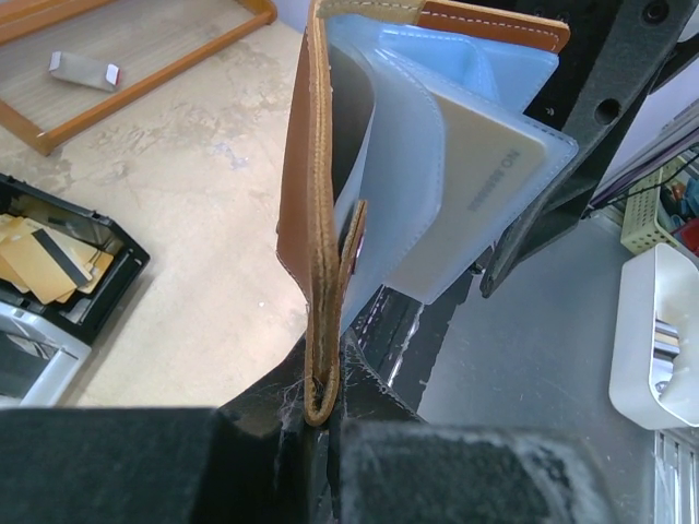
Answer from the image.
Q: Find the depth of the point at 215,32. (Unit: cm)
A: about 74.6 cm
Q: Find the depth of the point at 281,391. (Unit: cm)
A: about 8.8 cm
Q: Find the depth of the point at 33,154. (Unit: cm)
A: about 53.6 cm
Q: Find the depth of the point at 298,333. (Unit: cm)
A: about 55.5 cm
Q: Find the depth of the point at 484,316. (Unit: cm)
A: about 66.7 cm
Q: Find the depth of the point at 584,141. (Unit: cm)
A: about 15.9 cm
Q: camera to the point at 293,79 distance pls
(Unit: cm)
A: about 76.4 cm
